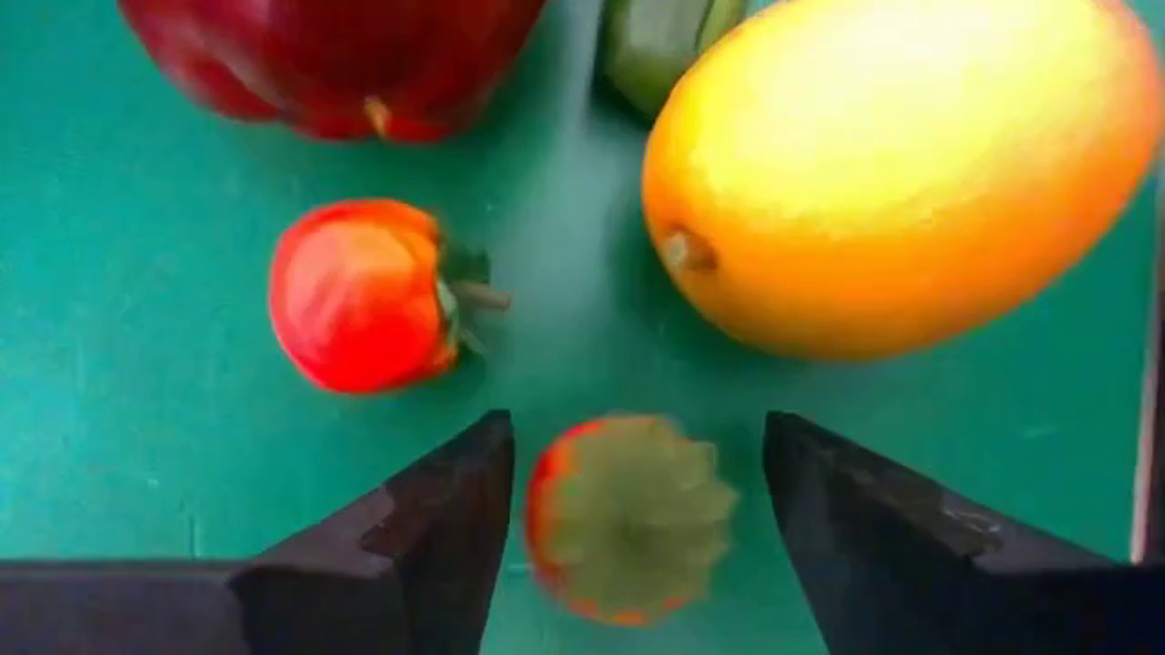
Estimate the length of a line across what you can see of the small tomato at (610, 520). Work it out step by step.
Actual size ≈ 3.2 cm
Opposite edges: (526, 520), (730, 520)
Size in pixels = 730 - 526 = 204 px
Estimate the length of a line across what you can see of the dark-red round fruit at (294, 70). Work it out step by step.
Actual size ≈ 4.6 cm
Opposite edges: (161, 70), (508, 70)
Size in pixels = 508 - 161 = 347 px
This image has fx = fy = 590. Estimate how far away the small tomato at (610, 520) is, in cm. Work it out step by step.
Distance = focal length · actual size / size in pixels = 590 · 3.2 / 204 = 9.3 cm
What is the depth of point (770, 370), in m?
0.121
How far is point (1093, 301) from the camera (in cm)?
13.0
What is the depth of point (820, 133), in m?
0.072
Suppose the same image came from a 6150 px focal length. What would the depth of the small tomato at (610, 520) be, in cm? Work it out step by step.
Distance = focal length · actual size / size in pixels = 6150 · 3.2 / 204 = 96.5 cm
